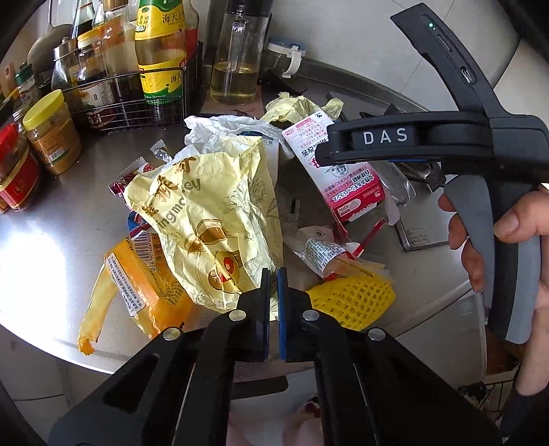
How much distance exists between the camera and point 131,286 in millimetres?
118

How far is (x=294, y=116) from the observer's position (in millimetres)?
241

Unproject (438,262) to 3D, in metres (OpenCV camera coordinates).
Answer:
(0.256, 0.065, 0.253)

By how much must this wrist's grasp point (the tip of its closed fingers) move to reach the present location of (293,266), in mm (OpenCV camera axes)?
(18, 8, 68)

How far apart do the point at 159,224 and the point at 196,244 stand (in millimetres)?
29

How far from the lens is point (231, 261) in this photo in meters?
0.127

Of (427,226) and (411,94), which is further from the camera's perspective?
(411,94)

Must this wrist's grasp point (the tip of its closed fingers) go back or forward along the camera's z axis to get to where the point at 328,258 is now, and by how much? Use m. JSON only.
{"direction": "forward", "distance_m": 0.031}

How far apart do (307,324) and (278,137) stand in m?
0.196

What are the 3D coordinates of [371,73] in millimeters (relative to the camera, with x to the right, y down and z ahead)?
(279, -427, 455)

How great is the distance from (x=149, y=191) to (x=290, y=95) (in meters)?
0.361

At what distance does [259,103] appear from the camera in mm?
322

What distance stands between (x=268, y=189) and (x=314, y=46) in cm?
49.1

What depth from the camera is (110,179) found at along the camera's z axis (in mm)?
194

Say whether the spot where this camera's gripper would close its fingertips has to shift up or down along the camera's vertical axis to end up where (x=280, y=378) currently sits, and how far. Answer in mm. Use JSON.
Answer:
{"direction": "down", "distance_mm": 101}

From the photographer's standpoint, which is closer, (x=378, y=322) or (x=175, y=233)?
(x=175, y=233)

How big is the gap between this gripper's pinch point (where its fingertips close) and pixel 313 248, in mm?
55

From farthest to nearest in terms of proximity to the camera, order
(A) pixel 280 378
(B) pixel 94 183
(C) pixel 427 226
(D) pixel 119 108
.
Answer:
(C) pixel 427 226
(D) pixel 119 108
(B) pixel 94 183
(A) pixel 280 378

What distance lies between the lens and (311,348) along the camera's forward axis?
66 mm

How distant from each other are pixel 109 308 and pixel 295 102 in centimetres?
31.3

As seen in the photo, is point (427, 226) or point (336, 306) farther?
point (427, 226)

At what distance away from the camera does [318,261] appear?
0.166 metres

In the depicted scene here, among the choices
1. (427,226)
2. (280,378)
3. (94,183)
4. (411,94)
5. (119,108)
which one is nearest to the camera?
(280,378)

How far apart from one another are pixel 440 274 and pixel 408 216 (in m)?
0.110

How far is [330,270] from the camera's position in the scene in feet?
0.540

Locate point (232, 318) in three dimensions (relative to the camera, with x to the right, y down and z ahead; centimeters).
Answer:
(-1.6, 3.8, 7.5)

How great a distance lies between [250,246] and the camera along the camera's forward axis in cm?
12.6
